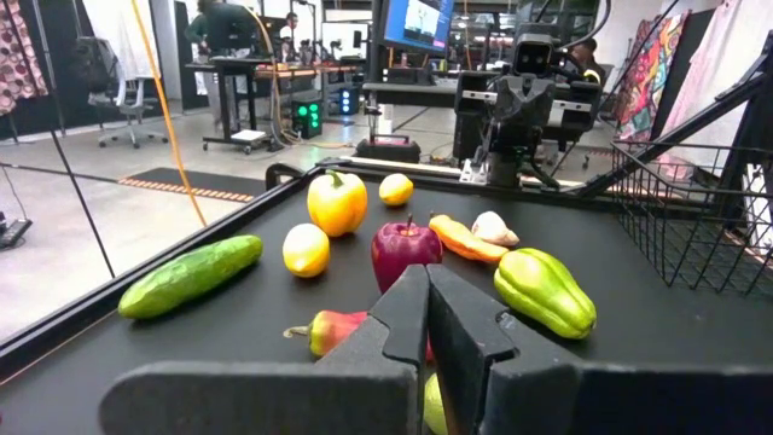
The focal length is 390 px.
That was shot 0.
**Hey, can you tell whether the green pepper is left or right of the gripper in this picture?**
right

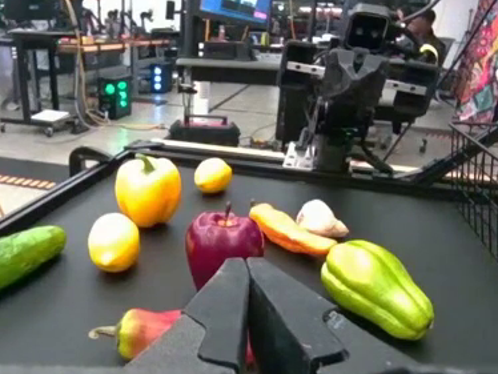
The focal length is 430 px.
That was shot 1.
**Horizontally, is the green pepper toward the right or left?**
right

